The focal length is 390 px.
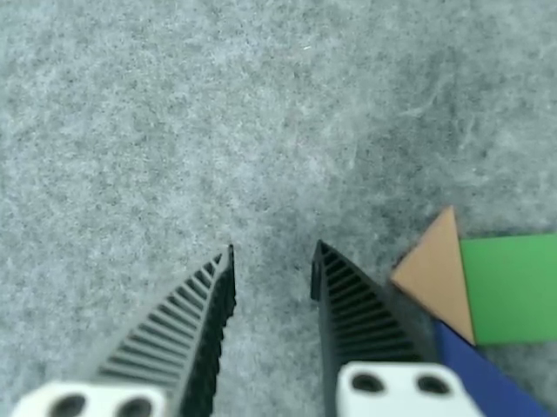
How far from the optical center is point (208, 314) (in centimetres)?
9.7

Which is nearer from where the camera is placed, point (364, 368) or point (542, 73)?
point (364, 368)

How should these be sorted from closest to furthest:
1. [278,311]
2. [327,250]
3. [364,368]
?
[364,368] → [327,250] → [278,311]

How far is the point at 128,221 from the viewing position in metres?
0.164

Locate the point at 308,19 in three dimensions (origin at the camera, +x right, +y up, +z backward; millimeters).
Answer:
(14, 84, -172)

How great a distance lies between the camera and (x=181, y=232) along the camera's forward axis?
6.32 inches

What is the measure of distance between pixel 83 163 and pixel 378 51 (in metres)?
0.134

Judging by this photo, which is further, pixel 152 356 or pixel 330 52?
pixel 330 52

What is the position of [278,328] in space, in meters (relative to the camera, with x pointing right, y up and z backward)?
(0.001, -0.045, -0.149)

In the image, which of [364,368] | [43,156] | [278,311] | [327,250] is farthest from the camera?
[43,156]

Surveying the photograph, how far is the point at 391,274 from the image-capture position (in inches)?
5.80

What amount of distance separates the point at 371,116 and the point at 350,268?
72 mm

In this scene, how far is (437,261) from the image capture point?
5.41 inches

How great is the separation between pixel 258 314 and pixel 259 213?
0.129 feet

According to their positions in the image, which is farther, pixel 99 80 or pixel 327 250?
pixel 99 80

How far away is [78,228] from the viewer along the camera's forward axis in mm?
166

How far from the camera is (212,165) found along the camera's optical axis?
0.164m

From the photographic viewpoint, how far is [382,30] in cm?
16.7

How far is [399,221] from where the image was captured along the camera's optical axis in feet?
0.496

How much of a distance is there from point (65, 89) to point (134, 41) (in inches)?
1.50

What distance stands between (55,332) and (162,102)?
10.5 centimetres

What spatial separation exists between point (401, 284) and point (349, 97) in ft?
0.257

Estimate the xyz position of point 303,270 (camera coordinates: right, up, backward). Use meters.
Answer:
(0.010, -0.023, -0.152)
